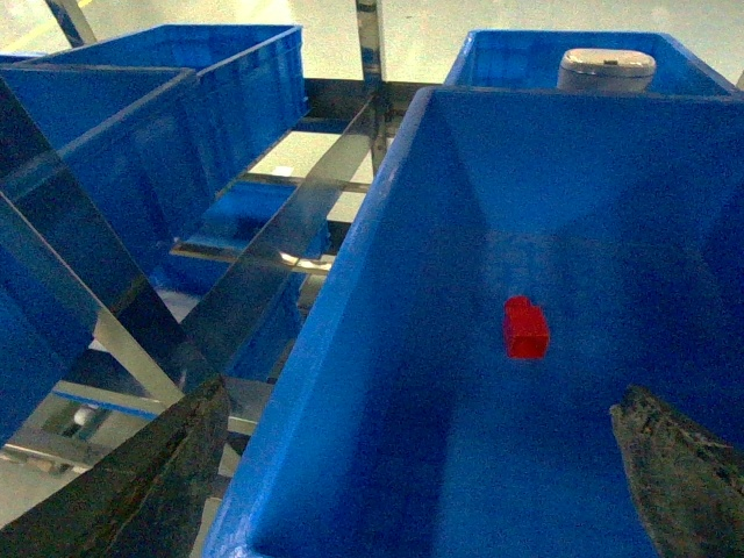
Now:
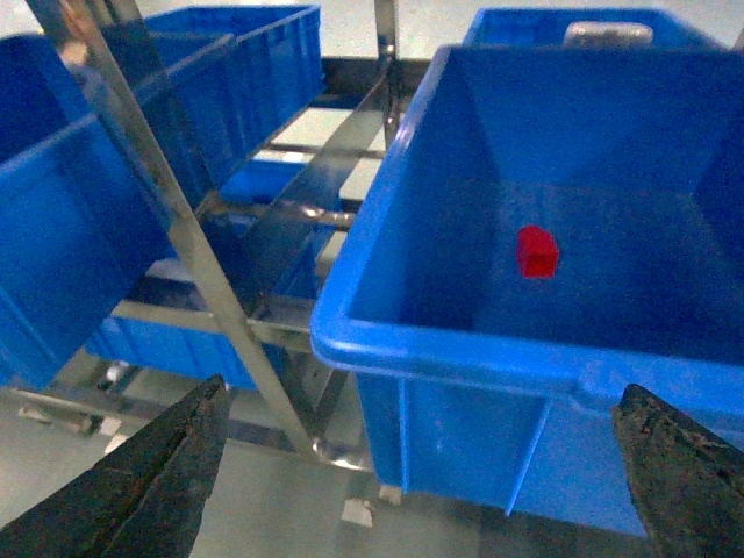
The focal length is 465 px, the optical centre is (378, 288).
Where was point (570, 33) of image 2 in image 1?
[566, 62]
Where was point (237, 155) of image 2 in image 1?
[205, 195]
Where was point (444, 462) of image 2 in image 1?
out of view
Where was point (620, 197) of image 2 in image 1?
[619, 253]
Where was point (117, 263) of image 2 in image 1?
[50, 343]
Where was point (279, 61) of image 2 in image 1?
[253, 88]
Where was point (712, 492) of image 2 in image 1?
on the gripper
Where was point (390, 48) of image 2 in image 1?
[375, 68]
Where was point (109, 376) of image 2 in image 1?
[77, 419]
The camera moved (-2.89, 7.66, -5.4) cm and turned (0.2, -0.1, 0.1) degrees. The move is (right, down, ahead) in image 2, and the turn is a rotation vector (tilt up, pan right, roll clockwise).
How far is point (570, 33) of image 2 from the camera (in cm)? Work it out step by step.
In image 1: (566, 62)
Lens distortion: small
With the camera's turn undone = (566, 62) rotated by (-0.2, 0.1, -0.1) degrees = (566, 64)
Shift in y = 64 - 33 = 31 px
Pixels from centre = 64 - 288 = -224 px
Depth = (focal length × move down - pixels from centre × move ahead) / shift = (465 × 7.66 - (-224) × (-5.4)) / 31 = (3561.9 - 1209.6) / 31 = 2352.3 / 31 = 75.9 cm
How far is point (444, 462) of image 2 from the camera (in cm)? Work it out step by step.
In image 1: out of view, so can't triangulate
Depth by eye ≈ 27.3 cm
